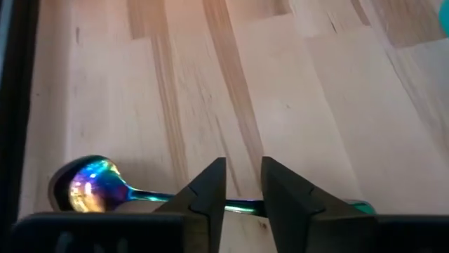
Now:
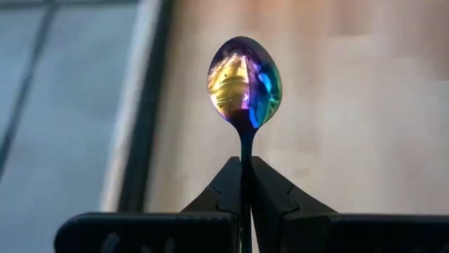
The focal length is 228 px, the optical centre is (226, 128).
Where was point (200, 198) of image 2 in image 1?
on the gripper
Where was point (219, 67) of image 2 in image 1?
moved
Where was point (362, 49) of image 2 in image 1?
[294, 33]
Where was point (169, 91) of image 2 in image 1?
[30, 157]
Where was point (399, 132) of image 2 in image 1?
[377, 130]
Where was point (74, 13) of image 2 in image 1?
out of view
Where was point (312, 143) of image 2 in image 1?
hidden
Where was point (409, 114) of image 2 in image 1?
[380, 102]
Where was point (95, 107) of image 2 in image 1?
out of view
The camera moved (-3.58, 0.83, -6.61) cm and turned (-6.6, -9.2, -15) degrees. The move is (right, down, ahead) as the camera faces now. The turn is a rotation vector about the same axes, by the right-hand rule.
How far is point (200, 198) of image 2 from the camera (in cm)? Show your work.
Same point in image 1: it moves with the camera, so can't triangulate
Estimated depth ≈ 6.6 cm
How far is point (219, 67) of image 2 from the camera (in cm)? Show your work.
Same point in image 1: it moved, so can't triangulate
Estimated depth ≈ 10.1 cm
